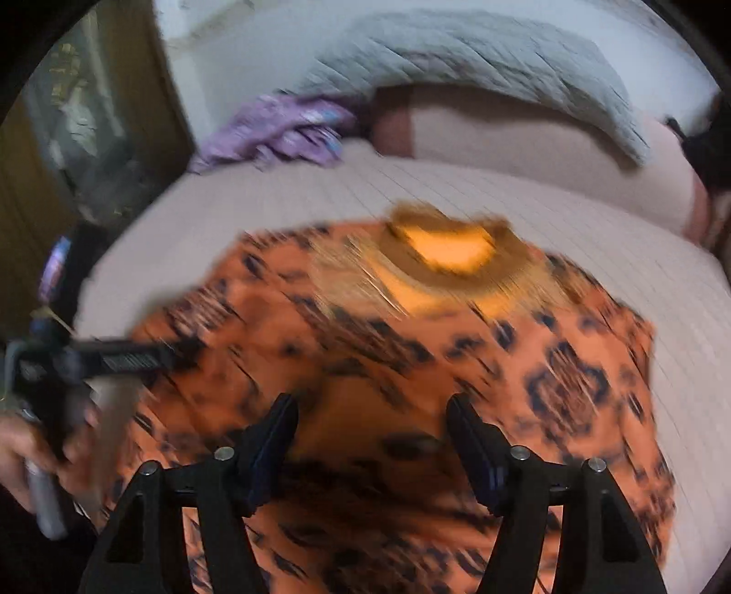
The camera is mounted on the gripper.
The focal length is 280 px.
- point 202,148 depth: 52.9 centimeters
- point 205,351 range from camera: 19.9 centimeters
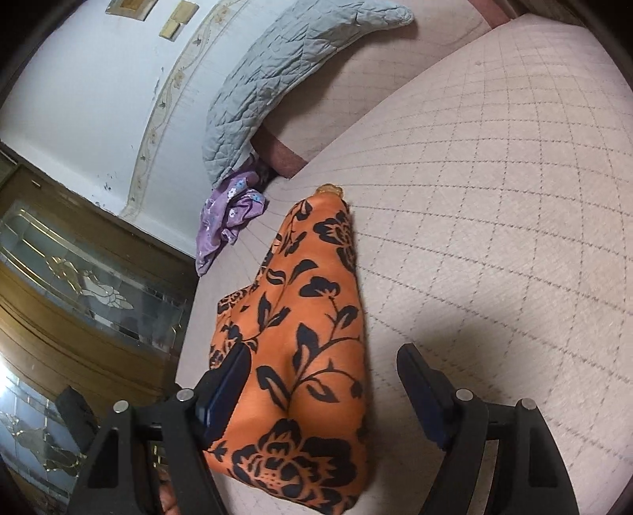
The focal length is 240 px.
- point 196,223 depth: 115.3 centimeters
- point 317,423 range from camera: 11.8 centimeters
